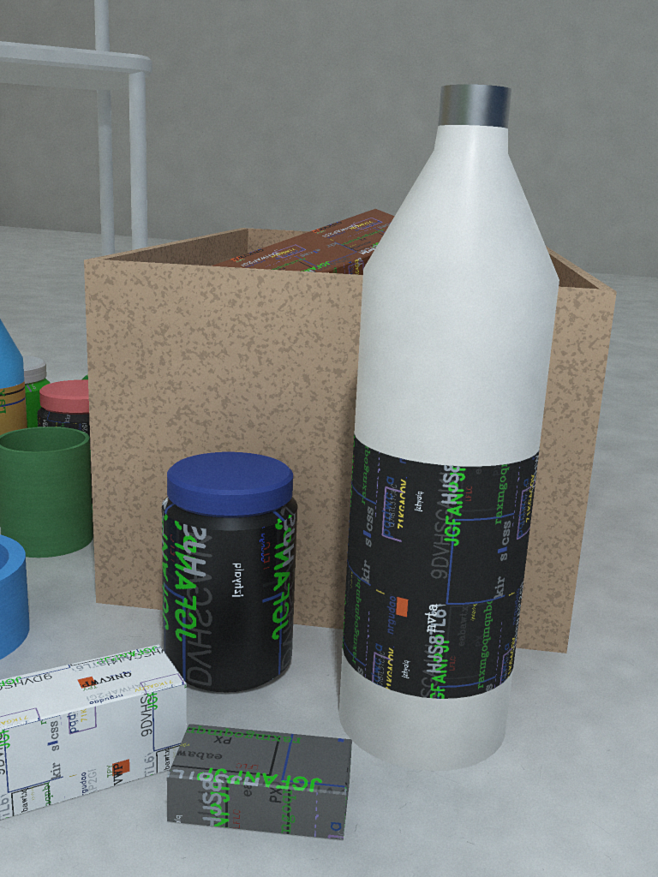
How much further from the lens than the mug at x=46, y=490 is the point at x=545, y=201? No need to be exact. 2434 millimeters.
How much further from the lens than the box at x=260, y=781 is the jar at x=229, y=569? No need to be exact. 78 millimeters.
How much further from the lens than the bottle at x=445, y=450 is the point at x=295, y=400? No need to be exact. 137 millimeters.
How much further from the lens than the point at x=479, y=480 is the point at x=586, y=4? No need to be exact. 2470 millimeters.
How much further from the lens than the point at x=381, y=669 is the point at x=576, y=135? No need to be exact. 2545 millimeters.
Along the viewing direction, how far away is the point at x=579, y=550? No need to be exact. 511 millimeters.
